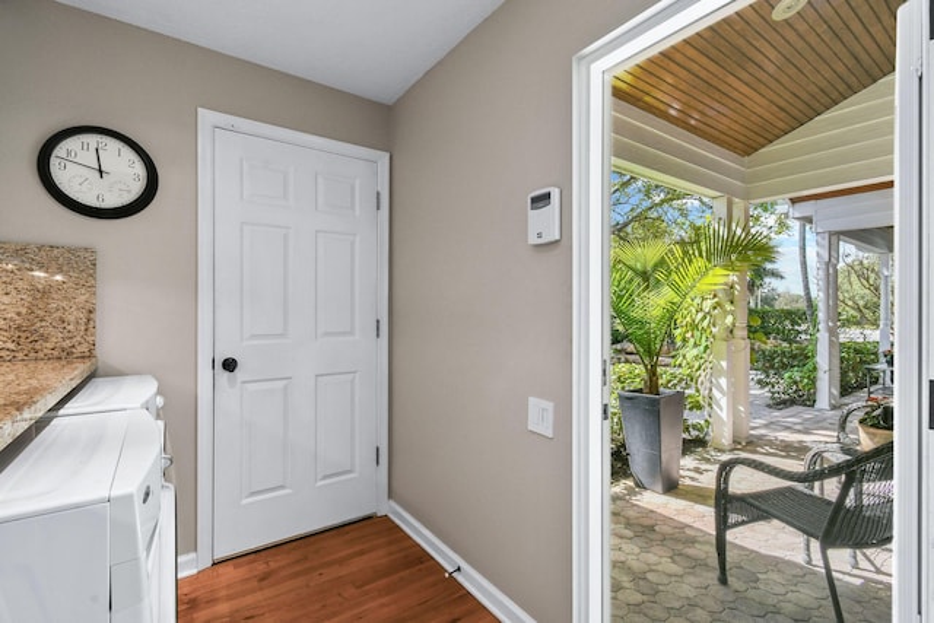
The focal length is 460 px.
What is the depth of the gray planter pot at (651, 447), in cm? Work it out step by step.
Opposite edges: (662, 389), (662, 493)
Real size ~ 33.9 cm
Apparent size = 493 - 389 = 104 px
Distance from the camera = focal length * real size / apparent size = 460 * 33.9 / 104 = 149.9 cm
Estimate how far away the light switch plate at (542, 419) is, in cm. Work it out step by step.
Opposite edges: (540, 398), (539, 435)
Real size ~ 13.2 cm
Apparent size = sqrt((540 - 539)**2 + (435 - 398)**2) = 37 px
Distance from the camera = focal length * real size / apparent size = 460 * 13.2 / 37 = 164.1 cm
